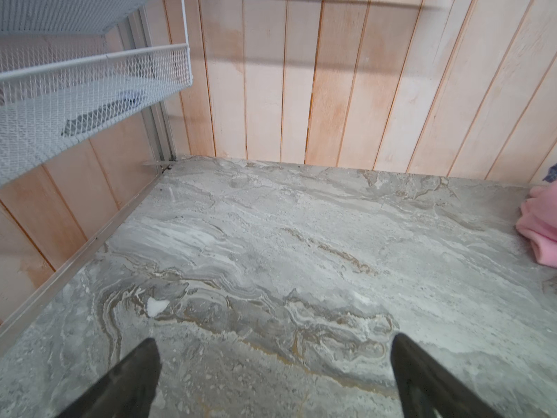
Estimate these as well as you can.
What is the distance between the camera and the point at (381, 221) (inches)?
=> 12.9 inches.
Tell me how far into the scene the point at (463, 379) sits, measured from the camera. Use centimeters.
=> 18.2 centimeters.
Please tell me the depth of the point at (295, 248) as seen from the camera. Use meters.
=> 0.280 meters.
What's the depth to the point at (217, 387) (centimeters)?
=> 17.1 centimeters.
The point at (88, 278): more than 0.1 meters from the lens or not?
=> Yes.
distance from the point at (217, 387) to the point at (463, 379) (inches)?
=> 7.5 inches.
